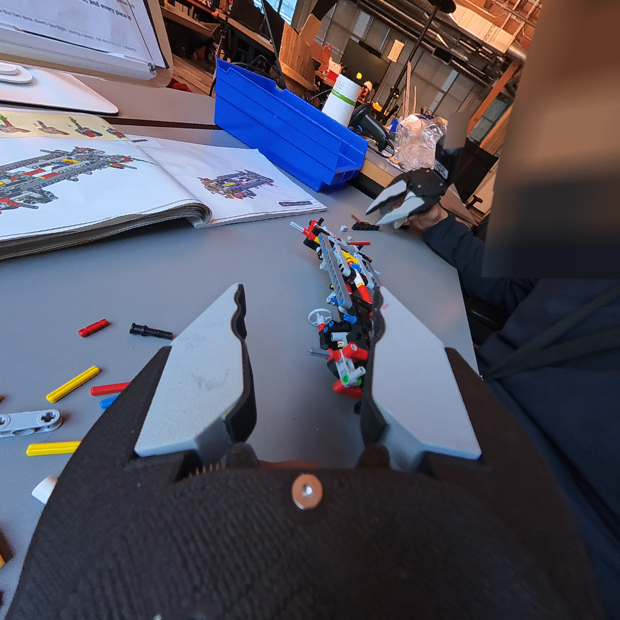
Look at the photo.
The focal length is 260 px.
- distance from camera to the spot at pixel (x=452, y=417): 6.8 cm
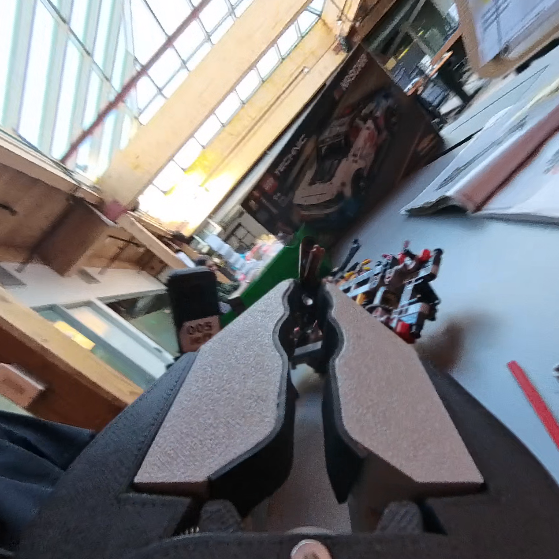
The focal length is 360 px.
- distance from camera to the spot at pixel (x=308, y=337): 33.8 cm
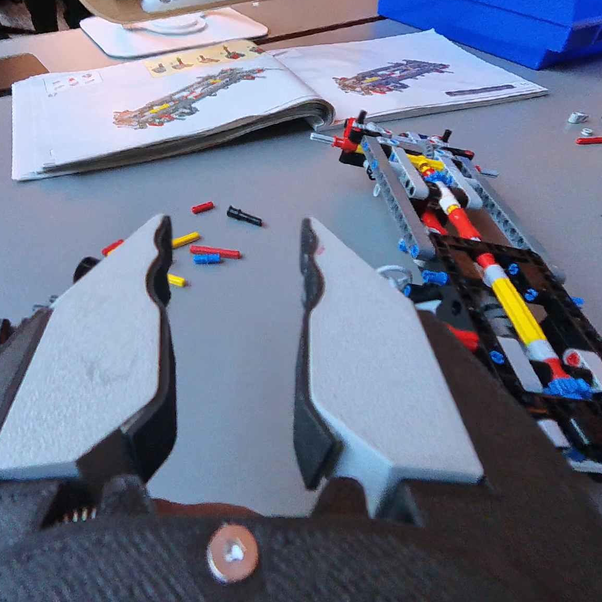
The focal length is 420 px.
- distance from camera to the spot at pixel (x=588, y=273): 28.6 cm
